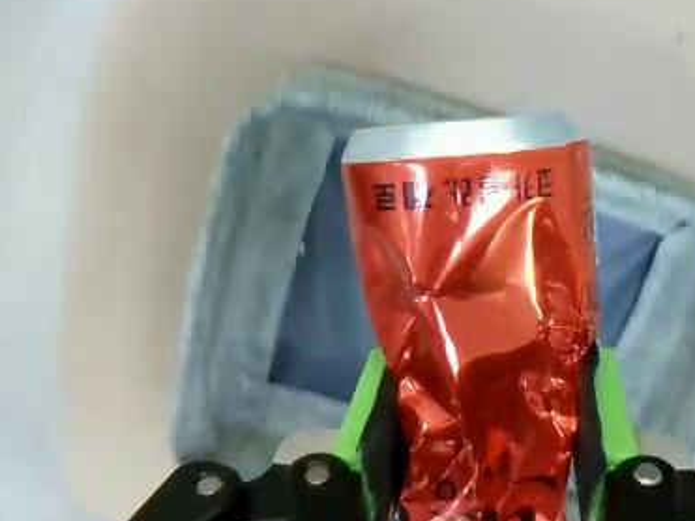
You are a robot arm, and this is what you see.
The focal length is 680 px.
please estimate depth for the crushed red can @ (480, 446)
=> 13.4 cm
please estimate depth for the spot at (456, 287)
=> 12.9 cm
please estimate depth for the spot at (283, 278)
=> 39.6 cm
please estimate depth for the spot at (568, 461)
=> 13.3 cm
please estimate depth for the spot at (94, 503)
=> 42.0 cm
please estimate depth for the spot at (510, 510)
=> 13.6 cm
